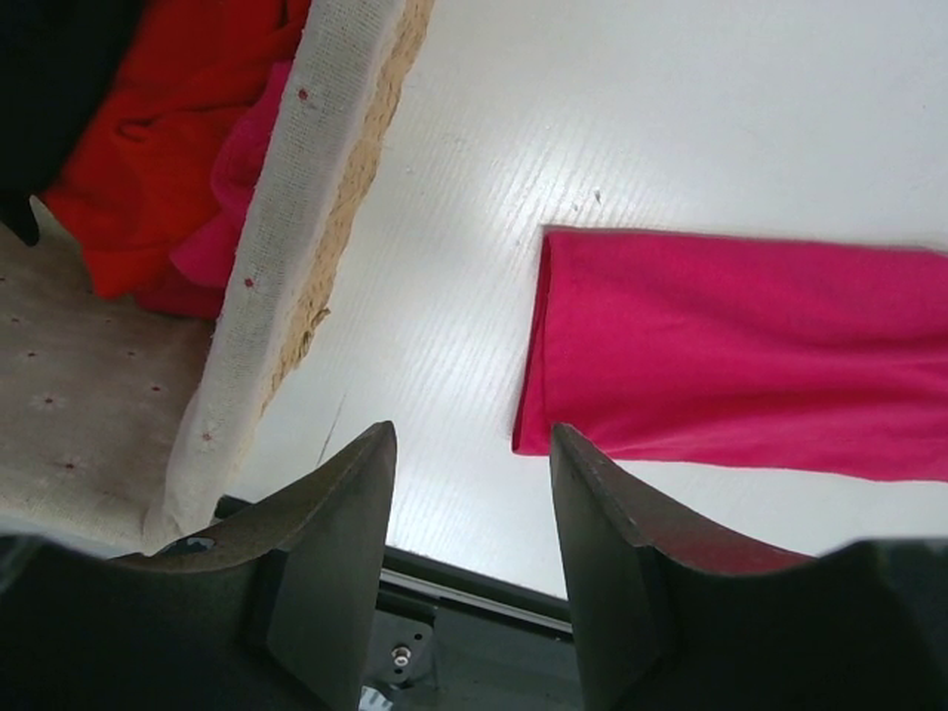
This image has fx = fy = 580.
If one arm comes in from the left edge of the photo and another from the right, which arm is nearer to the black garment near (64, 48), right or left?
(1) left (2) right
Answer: 1
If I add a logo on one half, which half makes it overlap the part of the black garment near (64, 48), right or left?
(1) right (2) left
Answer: 2
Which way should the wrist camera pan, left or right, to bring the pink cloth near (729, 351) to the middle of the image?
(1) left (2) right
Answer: 2
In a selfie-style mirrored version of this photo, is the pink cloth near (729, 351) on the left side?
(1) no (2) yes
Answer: 2
